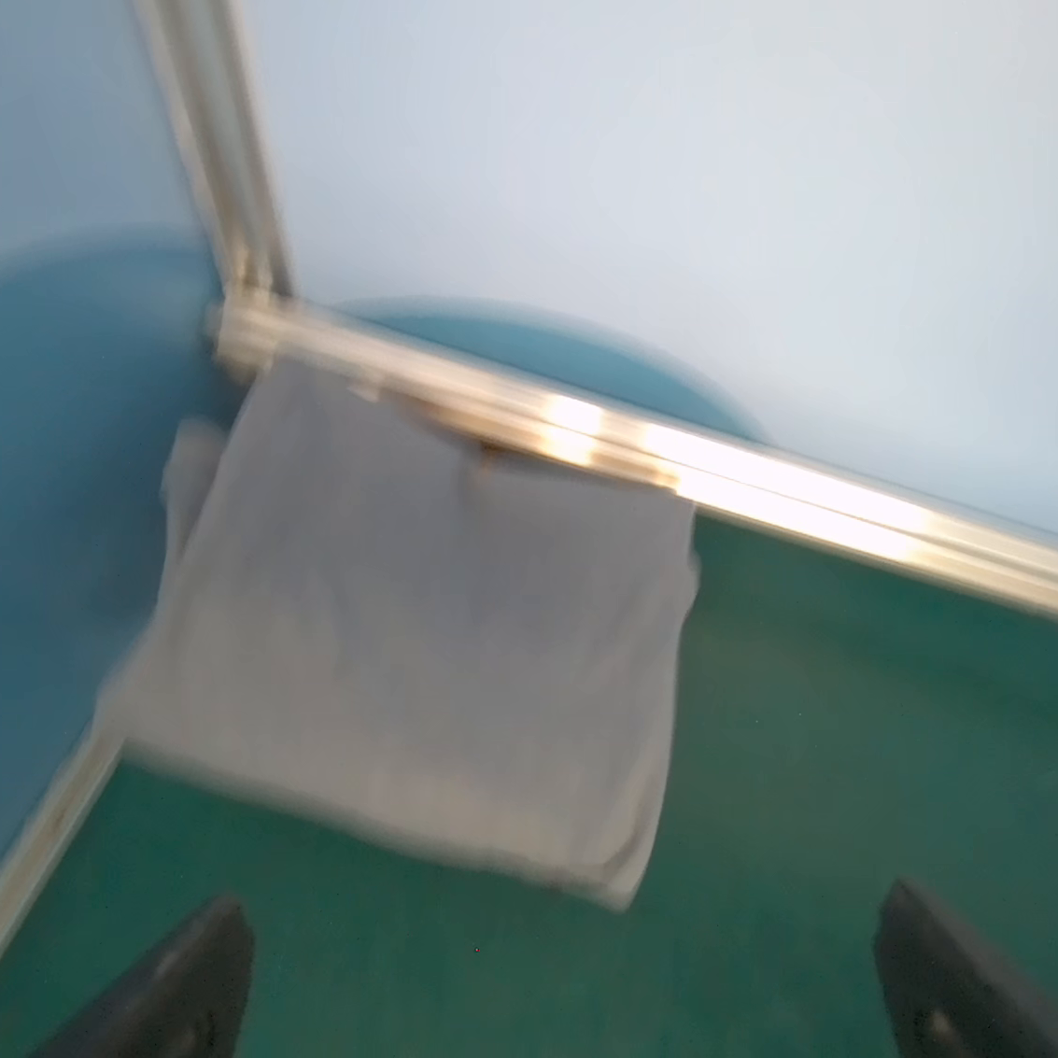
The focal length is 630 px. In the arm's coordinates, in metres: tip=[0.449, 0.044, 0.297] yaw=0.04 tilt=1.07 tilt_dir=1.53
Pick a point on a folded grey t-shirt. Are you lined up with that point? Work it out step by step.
Folded grey t-shirt: at (430, 636)
Where the gripper would land if lowered vertically: (474, 956)
Offset right in the picture ≈ -0.034 m
Offset up in the picture ≈ 0.122 m
Picture right, in the arm's axes = (cos(yaw), sin(yaw)) = (cos(0.04), sin(0.04)) = (0.999, 0.040)
Picture up, in the arm's axes = (-sin(yaw), cos(yaw)) = (-0.040, 0.999)
Move = offset right * picture right + offset up * picture up = -0.034 * (0.999, 0.040) + 0.122 * (-0.040, 0.999) = (-0.039, 0.121) m
New position = tip + move = (0.449, 0.044) + (-0.039, 0.121) = (0.410, 0.165) m
Length of the move = sqrt((-0.039)^2 + 0.121^2) = 0.127 m
Lined up (within 0.02 m)? 0.127 >= 0.02, so no
